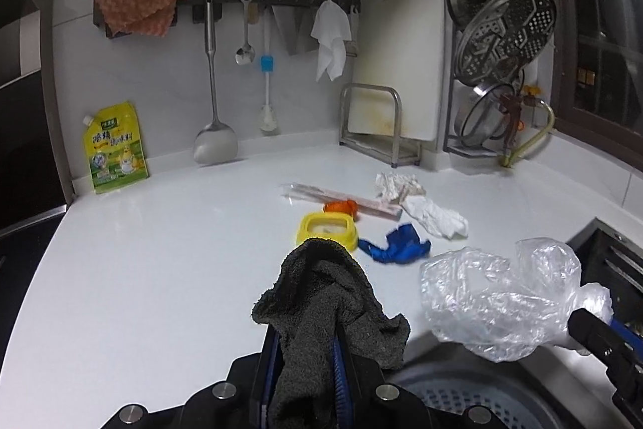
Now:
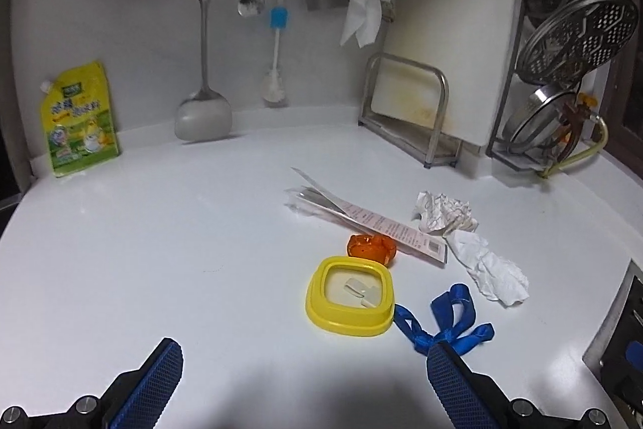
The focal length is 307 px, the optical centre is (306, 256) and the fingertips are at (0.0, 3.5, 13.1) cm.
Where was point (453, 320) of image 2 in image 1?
[400, 242]
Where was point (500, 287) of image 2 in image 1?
[440, 224]
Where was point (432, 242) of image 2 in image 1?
[390, 207]
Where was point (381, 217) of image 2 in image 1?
[351, 195]
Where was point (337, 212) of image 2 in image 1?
[317, 193]
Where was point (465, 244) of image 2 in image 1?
[414, 204]
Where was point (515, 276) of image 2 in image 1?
[452, 216]
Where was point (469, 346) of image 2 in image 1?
[411, 255]
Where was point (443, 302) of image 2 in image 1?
[395, 235]
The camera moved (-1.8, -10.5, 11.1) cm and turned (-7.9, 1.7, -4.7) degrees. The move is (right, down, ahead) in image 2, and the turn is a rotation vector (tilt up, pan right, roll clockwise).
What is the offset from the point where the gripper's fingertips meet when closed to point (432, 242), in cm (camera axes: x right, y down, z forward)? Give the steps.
Match in image 1: (390, 207)
Lens distortion: small
With the camera's turn undone = (390, 207) rotated by (7.9, -1.7, 4.7) degrees = (388, 170)
Disparity in y = 170 - 242 = -72 px
Pixels from centre = 170 - 256 = -86 px
Depth = (focal length · move down - pixels from centre · move ahead) / disparity = (307 · (-10.5) - (-86) · 11.1) / (-72) = (-3223.5 - (-954.6)) / (-72) = -2268.9 / (-72) = 31.5 cm
Right of the camera ≈ 13.8 cm
Down from the camera ≈ -1.5 cm
Offset = (right, down, depth) - fingertips = (13.8, -1.5, 31.5) - (0.0, 3.5, 13.1) = (13.8, -5.0, 18.4) cm
Between the fingers? no
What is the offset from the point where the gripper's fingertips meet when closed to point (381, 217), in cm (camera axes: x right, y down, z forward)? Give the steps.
Match in image 1: (351, 195)
Lens distortion: small
With the camera's turn undone = (351, 195) rotated by (7.9, -1.7, 4.7) degrees = (350, 154)
Disparity in y = 154 - 217 = -63 px
Pixels from centre = 154 - 256 = -102 px
Depth = (focal length · move down - pixels from centre · move ahead) / disparity = (307 · (-10.5) - (-102) · 11.1) / (-63) = (-3223.5 - (-1132.2)) / (-63) = -2091.3 / (-63) = 33.2 cm
Right of the camera ≈ 8.4 cm
Down from the camera ≈ -4.3 cm
Offset = (right, down, depth) - fingertips = (8.4, -4.3, 33.2) - (0.0, 3.5, 13.1) = (8.4, -7.8, 20.1) cm
Between the fingers? no
